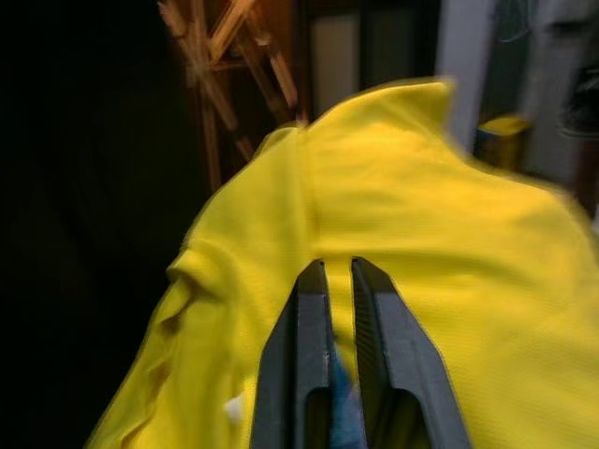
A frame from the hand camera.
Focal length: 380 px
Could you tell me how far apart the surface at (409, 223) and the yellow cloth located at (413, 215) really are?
0.006 m
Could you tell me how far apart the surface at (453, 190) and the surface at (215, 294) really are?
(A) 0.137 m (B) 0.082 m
(A) 0.137 m
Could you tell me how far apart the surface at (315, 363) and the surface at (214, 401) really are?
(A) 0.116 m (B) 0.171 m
(A) 0.116 m
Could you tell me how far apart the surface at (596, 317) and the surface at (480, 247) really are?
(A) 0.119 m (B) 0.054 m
(B) 0.054 m
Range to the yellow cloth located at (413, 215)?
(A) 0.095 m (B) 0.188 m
(B) 0.188 m
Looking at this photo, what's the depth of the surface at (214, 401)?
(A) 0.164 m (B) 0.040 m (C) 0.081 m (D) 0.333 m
(A) 0.164 m
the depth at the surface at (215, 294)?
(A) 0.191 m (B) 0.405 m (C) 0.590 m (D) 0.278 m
(A) 0.191 m
